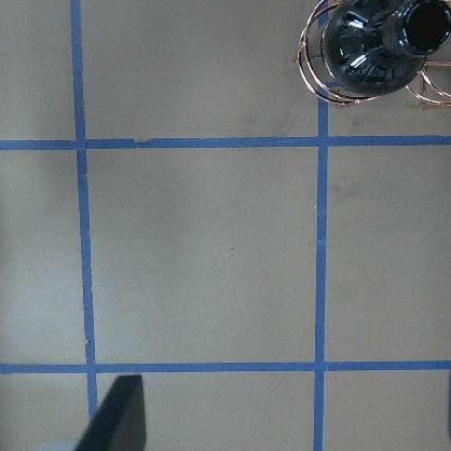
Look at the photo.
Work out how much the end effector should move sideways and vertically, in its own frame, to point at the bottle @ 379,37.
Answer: The gripper should go 6.5 cm right and 14.1 cm up.
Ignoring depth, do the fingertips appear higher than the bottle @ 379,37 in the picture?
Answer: No.
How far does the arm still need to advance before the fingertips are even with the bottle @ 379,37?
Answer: The bottle @ 379,37: 17.0 cm.
